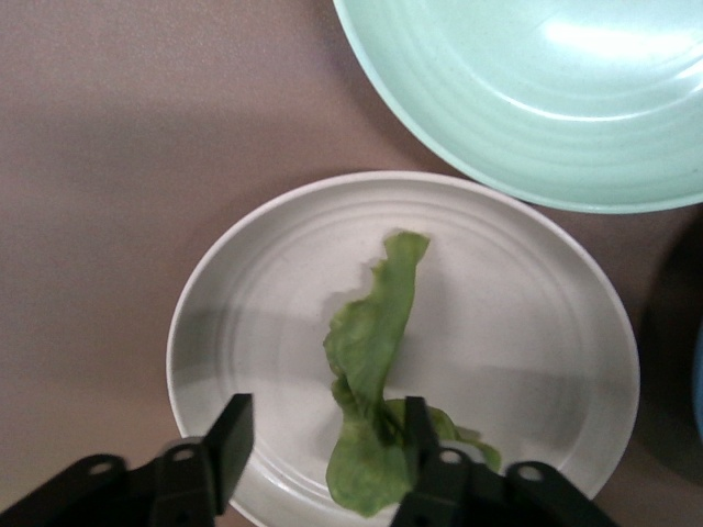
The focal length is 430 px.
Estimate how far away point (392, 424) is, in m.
0.18
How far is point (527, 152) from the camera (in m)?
0.15
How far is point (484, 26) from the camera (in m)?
0.14
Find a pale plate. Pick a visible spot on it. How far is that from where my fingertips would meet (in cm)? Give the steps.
Where the fingertips would meet: pixel (328, 429), depth: about 16.4 cm
Pale plate: pixel (519, 345), depth: about 18.2 cm
Ahead = object depth - fingertip depth = 18.2 - 16.4 = 1.8 cm
Right of the fingertips: about 8.1 cm
Down from the fingertips: about -2.9 cm
Distance = sqrt(ahead^2 + right^2 + down^2) = sqrt(1.8^2 + 8.1^2 + (-2.9)^2) = 8.8 cm
